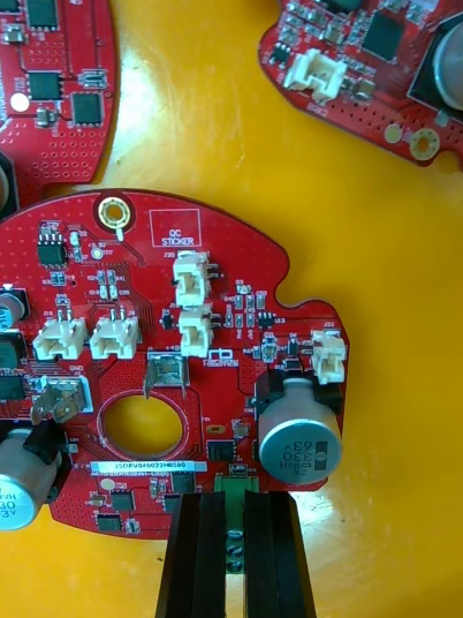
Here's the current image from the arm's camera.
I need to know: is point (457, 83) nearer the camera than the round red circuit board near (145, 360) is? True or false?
True
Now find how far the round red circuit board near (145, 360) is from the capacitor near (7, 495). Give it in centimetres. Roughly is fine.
Around 4 cm, point to point.
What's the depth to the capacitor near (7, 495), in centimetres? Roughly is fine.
That's 9 cm.
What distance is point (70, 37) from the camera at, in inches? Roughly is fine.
Depth: 3 in.
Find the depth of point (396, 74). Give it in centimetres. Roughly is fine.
It's about 8 cm away.
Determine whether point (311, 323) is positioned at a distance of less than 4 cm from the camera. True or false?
False
